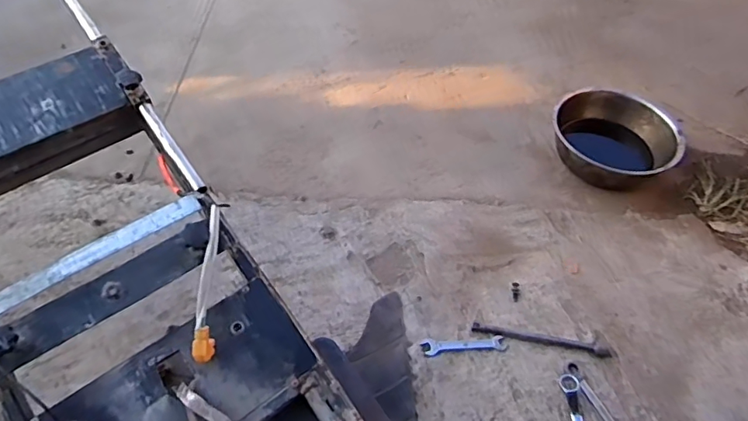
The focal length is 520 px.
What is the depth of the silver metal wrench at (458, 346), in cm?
90.6
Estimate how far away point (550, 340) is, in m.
0.90
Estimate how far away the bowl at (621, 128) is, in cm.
120.6
